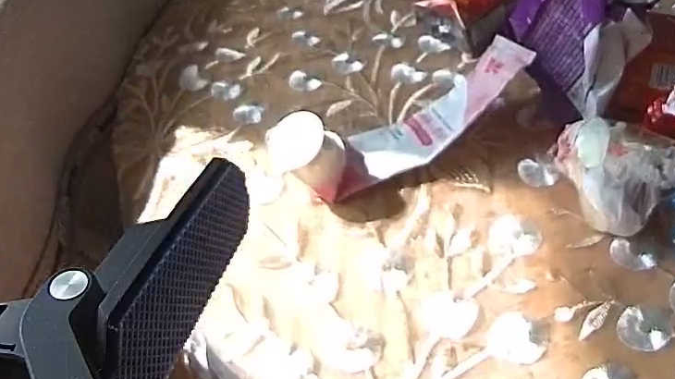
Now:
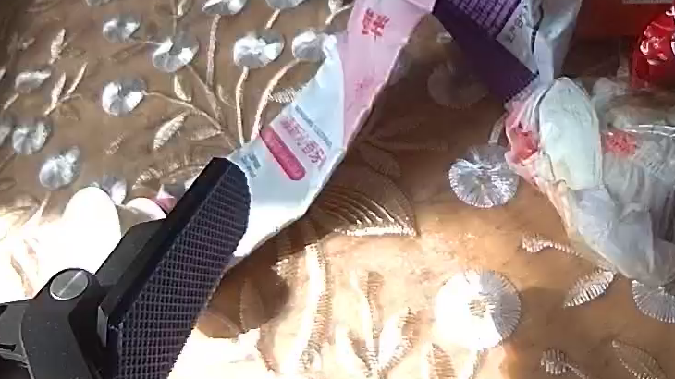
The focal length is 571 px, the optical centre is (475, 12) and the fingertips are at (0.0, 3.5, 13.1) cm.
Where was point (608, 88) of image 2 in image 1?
[624, 125]
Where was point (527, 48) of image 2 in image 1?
[582, 101]
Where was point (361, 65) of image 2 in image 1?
[481, 88]
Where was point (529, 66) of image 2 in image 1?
[581, 111]
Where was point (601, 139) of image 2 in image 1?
[608, 146]
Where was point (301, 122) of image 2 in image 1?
[434, 116]
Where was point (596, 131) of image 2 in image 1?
[607, 142]
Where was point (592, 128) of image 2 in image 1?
[605, 140]
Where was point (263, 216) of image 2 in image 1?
[400, 161]
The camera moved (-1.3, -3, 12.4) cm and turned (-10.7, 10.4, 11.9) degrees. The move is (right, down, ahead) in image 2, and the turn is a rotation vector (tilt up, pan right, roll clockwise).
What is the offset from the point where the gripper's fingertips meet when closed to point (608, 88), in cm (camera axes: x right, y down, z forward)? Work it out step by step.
Same point in image 1: (624, 125)
Lens distortion: small
Without the rotation = (624, 125) rotated by (10.7, -10.4, -11.9) degrees = (524, -5)
Disparity in y = -5 - 88 = -93 px
Pixels from centre = -5 - 12 = -17 px
Depth = (focal length · move down - pixels from centre · move ahead) / disparity = (571 · (-3) - (-17) · 12.4) / (-93) = (-1713 - (-210.8)) / (-93) = -1502.2 / (-93) = 16.2 cm
Right of the camera ≈ 3.9 cm
Down from the camera ≈ 2.2 cm
From the fingertips = (right, down, depth) - fingertips = (3.9, 2.2, 16.2) - (0.0, 3.5, 13.1) = (3.9, -1.3, 3.1) cm
Between the fingers? no
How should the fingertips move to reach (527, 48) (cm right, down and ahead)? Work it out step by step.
Same point in image 1: (582, 101)
Lens distortion: small
Without the rotation = (582, 101) rotated by (10.7, -10.4, -11.9) degrees = (482, -19)
Disparity in y = -19 - 48 = -67 px
Pixels from centre = -19 - 12 = -31 px
Depth = (focal length · move down - pixels from centre · move ahead) / disparity = (571 · (-3) - (-31) · 12.4) / (-67) = (-1713 - (-384.4)) / (-67) = -1328.6 / (-67) = 19.8 cm
Right of the camera = (x - centre x) · depth / focal length = (527 - 475) · 19.8 / 571 = 1.8 cm
Down from the camera = (y - centre y) · depth / focal length = (48 - 12) · 19.8 / 571 = 1.2 cm
From the fingertips = (right, down, depth) - fingertips = (1.8, 1.2, 19.8) - (0.0, 3.5, 13.1) = (1.8, -2.3, 6.7) cm
Between the fingers? no
